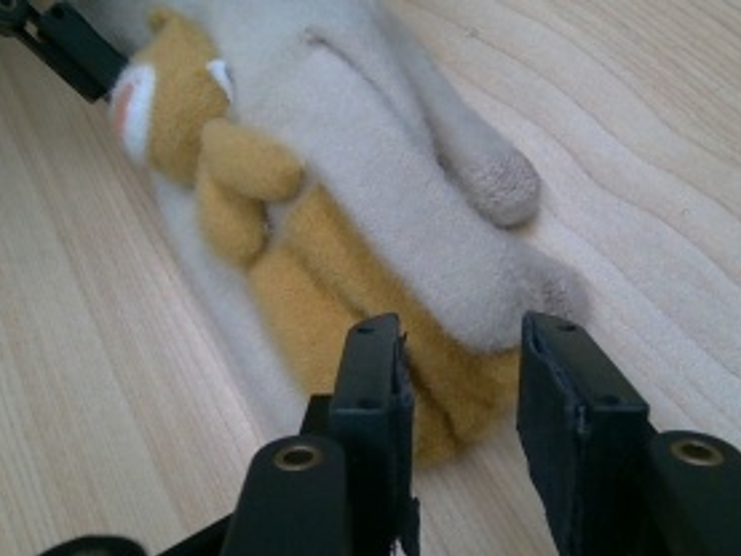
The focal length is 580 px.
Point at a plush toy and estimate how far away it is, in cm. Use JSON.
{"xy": [386, 241], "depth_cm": 13.5}
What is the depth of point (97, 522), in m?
0.153
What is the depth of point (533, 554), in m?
0.133
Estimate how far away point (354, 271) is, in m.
0.139
